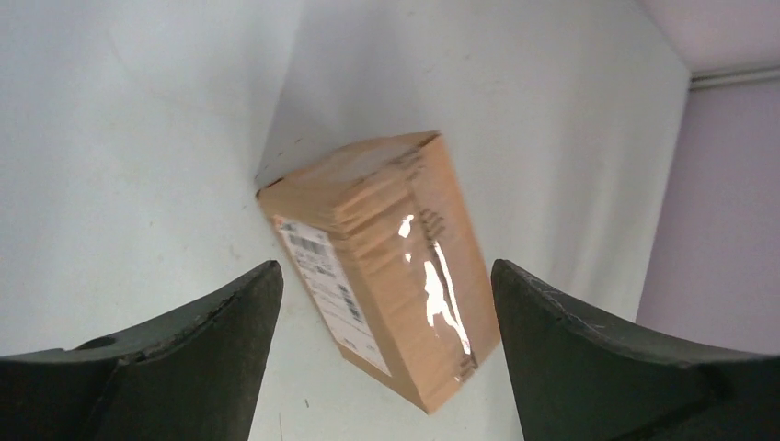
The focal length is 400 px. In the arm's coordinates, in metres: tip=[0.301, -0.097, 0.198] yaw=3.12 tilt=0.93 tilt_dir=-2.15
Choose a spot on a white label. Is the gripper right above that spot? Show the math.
White label: pixel (307, 243)
Where the gripper would land: (242, 218)
Offset right in the image: about 0.024 m
Offset up in the image: about -0.012 m
Image right, in the arm's axes = (cos(yaw), sin(yaw)) = (cos(3.12), sin(3.12)) = (-1.000, 0.022)
Image up, in the arm's axes = (-sin(yaw), cos(yaw)) = (-0.022, -1.000)
Move = offset right * image right + offset up * image up = 0.024 * (-1.000, 0.022) + (-0.012) * (-0.022, -1.000) = (-0.024, 0.013) m
New position = tip + move = (0.301, -0.097) + (-0.024, 0.013) = (0.277, -0.084) m
Length of the move = sqrt((-0.024)^2 + 0.013^2) = 0.027 m
Lined up (within 0.02 m)? 0.027 >= 0.02, so no
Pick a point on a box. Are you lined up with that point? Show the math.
Box: pixel (366, 213)
Where the gripper would land: (242, 218)
Offset right in the image: about 0.035 m
Offset up in the image: about 0.013 m
Image right, in the arm's axes = (cos(yaw), sin(yaw)) = (cos(3.12), sin(3.12)) = (-1.000, 0.022)
Image up, in the arm's axes = (-sin(yaw), cos(yaw)) = (-0.022, -1.000)
Move = offset right * image right + offset up * image up = 0.035 * (-1.000, 0.022) + 0.013 * (-0.022, -1.000) = (-0.035, -0.012) m
New position = tip + move = (0.301, -0.097) + (-0.035, -0.012) = (0.266, -0.109) m
Length of the move = sqrt((-0.035)^2 + (-0.012)^2) = 0.037 m
Lined up (within 0.02 m)? 0.037 >= 0.02, so no
